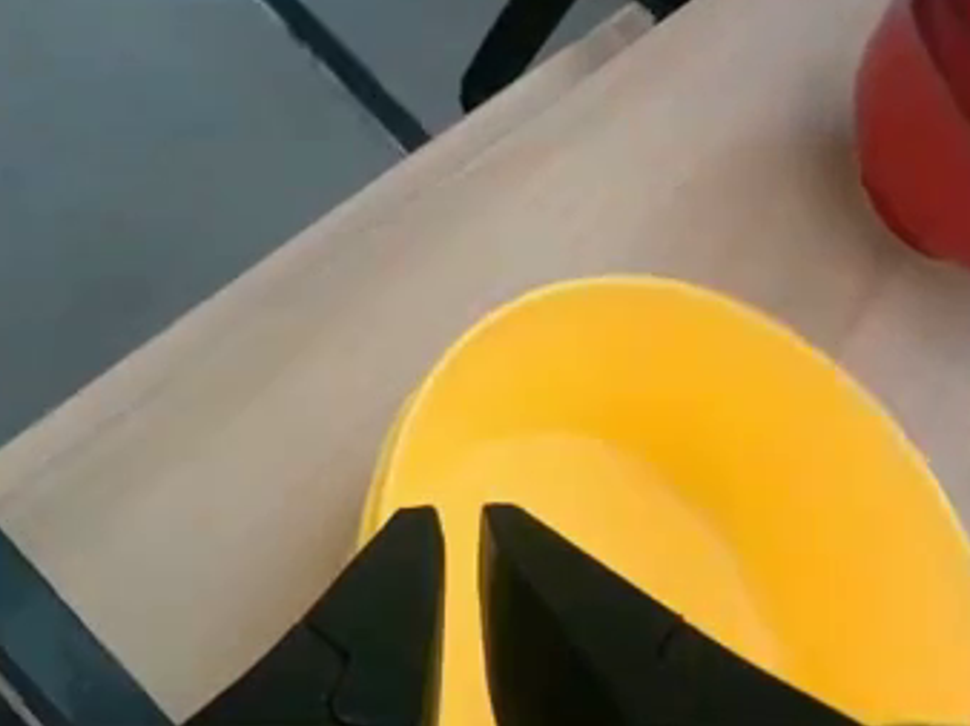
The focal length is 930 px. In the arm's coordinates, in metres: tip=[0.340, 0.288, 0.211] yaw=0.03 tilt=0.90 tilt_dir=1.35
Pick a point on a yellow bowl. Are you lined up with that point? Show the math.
Yellow bowl: at (627, 408)
Spot straight below the gripper: (325, 679)
Error right in the picture ≈ 0.060 m
Error up in the picture ≈ 0.056 m
Picture right, in the arm's axes = (cos(yaw), sin(yaw)) = (cos(0.03), sin(0.03)) = (1.000, 0.030)
Picture up, in the arm's axes = (-sin(yaw), cos(yaw)) = (-0.030, 1.000)
Move = error right × picture right + error up × picture up = 0.060 × (1.000, 0.030) + 0.056 × (-0.030, 1.000) = (0.058, 0.058) m
Target = tip + move = (0.340, 0.288) + (0.058, 0.058) = (0.398, 0.346) m
Distance to move = √(0.058² + 0.058²) = 0.082 m
Lined up (within 0.02 m)? 0.082 ≥ 0.02, so no
